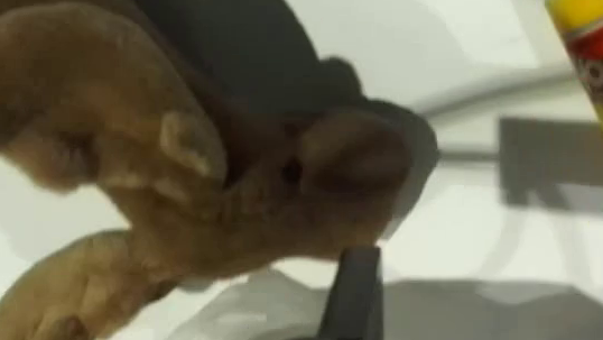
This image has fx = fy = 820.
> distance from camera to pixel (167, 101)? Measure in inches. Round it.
About 7 in.
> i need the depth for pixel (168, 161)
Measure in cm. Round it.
About 19 cm.
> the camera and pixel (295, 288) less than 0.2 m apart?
No.
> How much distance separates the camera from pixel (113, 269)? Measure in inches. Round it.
About 9 in.
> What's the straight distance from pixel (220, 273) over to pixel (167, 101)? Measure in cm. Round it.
About 5 cm.
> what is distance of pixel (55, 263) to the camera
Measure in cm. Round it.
About 24 cm.
